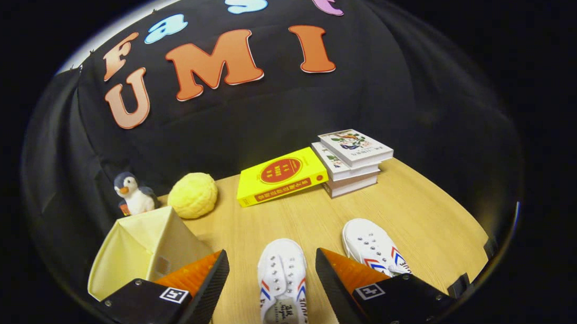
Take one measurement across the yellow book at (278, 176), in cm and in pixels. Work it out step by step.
Actual size: about 26.3 cm
Opposite edges: (237, 191), (321, 162)
Size in pixels = sqrt((321 - 237)^2 + (191 - 162)^2) = 89 px
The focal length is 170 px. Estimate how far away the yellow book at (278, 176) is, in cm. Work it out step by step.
Distance from the camera = focal length * actual size / size in pixels = 170 * 26.3 / 89 = 50.2 cm
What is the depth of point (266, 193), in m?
0.470
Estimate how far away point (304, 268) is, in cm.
24.6
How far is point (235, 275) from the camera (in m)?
0.291
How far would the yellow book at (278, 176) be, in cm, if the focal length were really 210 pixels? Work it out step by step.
Distance from the camera = focal length * actual size / size in pixels = 210 * 26.3 / 89 = 62.1 cm
